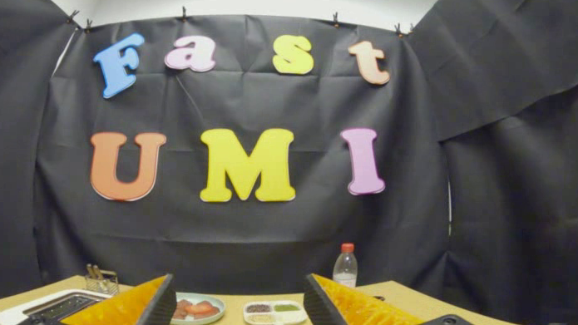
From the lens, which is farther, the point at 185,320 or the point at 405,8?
the point at 405,8

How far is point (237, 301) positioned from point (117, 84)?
1.109 metres

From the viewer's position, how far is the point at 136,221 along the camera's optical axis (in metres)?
0.862

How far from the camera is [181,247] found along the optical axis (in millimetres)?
877

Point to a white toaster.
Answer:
[48,303]

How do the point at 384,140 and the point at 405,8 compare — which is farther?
the point at 405,8

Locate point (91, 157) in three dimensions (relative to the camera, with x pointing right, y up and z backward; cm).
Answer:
(-80.3, 2.2, -87.9)

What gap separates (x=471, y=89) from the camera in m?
0.881

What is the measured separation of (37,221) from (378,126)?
1.525 m

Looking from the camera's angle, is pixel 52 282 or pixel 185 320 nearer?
pixel 185 320

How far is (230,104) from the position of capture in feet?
3.452

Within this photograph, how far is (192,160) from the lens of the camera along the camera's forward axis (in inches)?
38.46

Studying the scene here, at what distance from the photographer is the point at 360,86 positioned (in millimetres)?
1157

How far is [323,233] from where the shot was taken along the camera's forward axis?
99.8 centimetres

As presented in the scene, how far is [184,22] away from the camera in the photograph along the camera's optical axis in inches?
43.40

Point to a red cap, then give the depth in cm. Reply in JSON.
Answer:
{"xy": [348, 248], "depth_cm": 64.9}

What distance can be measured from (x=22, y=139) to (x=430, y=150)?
1.745 m

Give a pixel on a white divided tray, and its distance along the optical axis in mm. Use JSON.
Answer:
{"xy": [275, 312], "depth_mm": 609}

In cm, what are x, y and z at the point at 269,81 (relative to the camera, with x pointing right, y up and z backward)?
(-7.5, 40.3, -110.9)

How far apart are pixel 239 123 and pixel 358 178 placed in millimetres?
542
